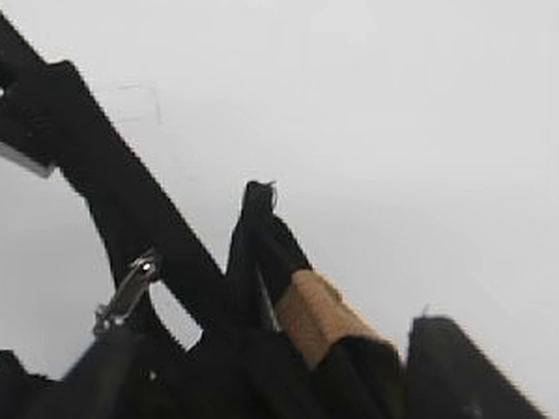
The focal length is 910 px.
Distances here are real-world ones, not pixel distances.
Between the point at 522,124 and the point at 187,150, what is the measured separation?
21.4 cm

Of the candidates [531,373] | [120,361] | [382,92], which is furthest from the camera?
[382,92]

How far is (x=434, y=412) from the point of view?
0.338 feet

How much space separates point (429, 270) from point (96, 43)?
0.251m

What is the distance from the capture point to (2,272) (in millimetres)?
483

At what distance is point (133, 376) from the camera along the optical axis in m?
0.103

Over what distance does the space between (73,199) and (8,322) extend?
81 mm

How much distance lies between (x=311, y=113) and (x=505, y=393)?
47.6 cm

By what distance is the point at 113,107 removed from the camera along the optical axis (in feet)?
1.808

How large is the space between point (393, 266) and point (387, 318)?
0.034 meters

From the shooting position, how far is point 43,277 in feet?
1.587

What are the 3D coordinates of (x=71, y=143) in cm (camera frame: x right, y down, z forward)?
(-5.5, -1.8, 24.3)

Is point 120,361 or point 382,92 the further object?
point 382,92

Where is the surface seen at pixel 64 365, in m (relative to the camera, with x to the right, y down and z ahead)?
(-0.107, 0.077, 0.458)

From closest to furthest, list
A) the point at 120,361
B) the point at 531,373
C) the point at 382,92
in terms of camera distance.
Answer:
the point at 120,361
the point at 531,373
the point at 382,92

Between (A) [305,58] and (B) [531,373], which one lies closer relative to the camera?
(B) [531,373]

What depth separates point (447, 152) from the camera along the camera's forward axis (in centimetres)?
56.2

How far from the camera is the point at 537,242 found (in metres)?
0.532

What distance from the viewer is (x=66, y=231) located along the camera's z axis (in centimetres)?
50.1

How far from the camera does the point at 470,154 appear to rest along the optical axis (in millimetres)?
563

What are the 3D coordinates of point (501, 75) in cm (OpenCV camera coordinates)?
(14.7, -8.8, 60.4)

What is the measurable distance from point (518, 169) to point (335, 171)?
0.377ft

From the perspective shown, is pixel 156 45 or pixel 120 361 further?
pixel 156 45
